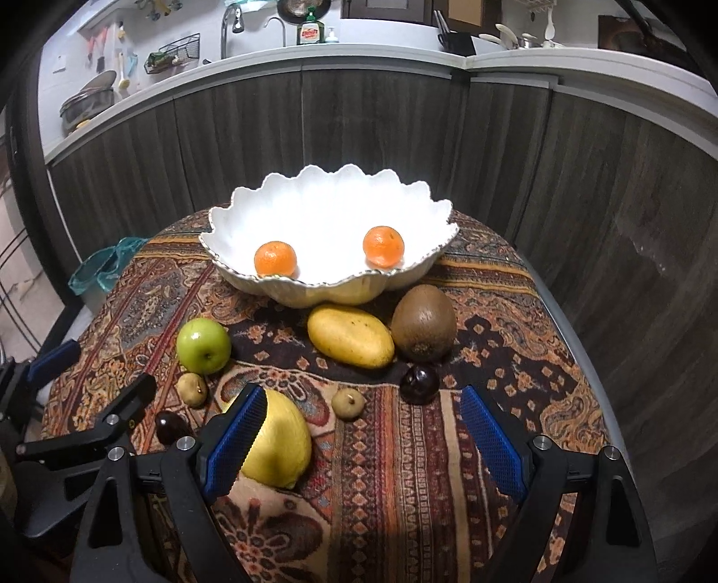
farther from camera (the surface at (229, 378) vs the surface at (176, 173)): the surface at (176, 173)
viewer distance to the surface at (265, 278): 194 millimetres
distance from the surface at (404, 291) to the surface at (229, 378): 191 millimetres
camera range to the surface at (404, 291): 291 millimetres
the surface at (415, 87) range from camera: 559 millimetres
